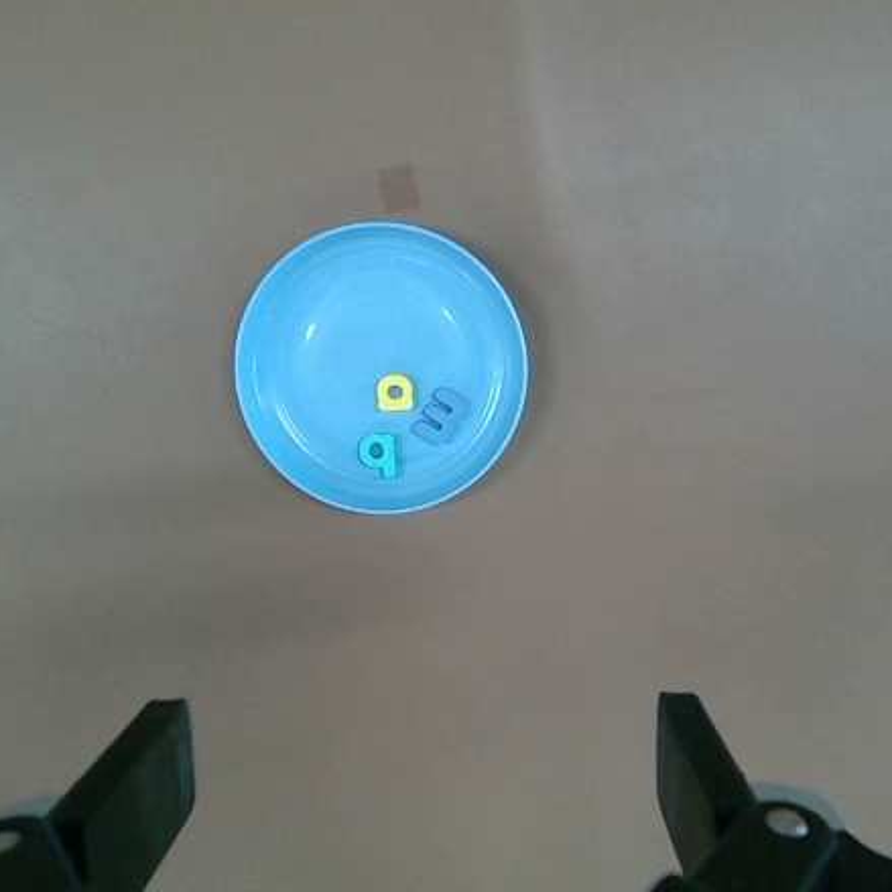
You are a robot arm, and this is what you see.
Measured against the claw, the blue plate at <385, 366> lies left.
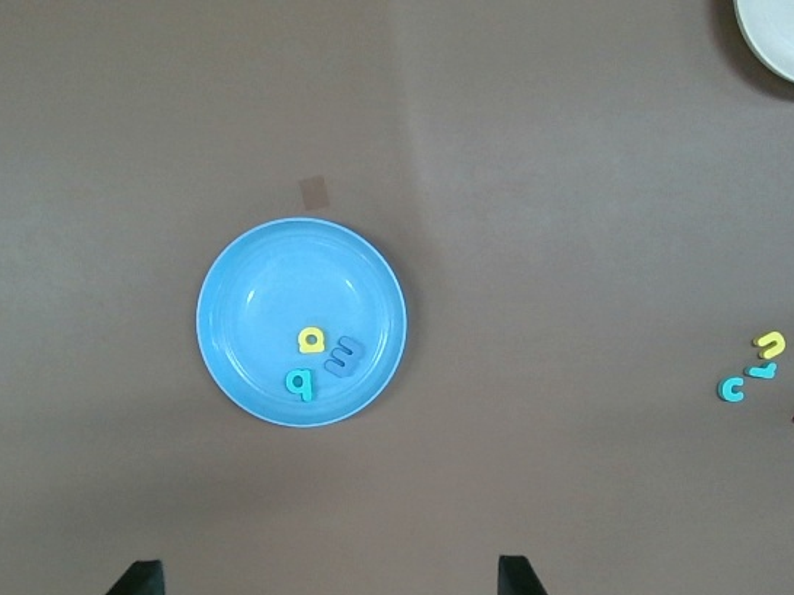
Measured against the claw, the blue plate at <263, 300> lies left.
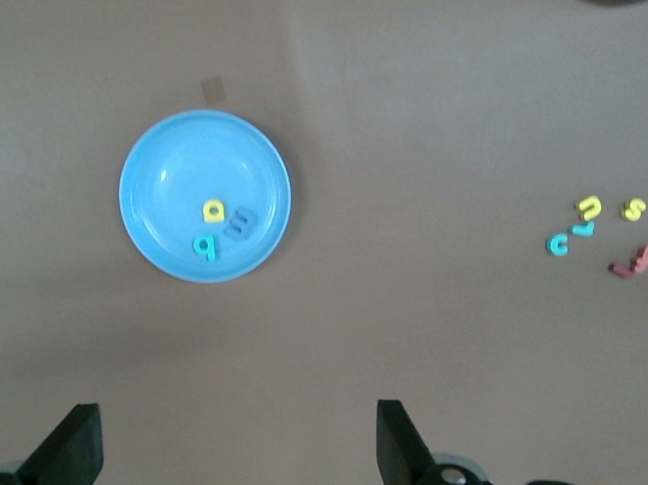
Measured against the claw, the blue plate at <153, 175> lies left.
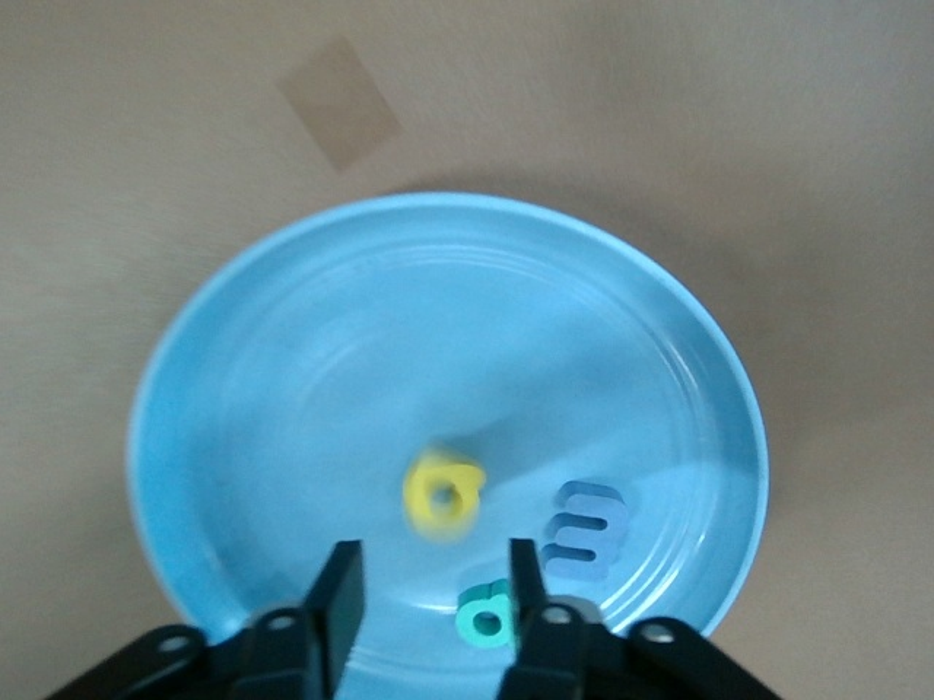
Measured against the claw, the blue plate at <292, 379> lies left.
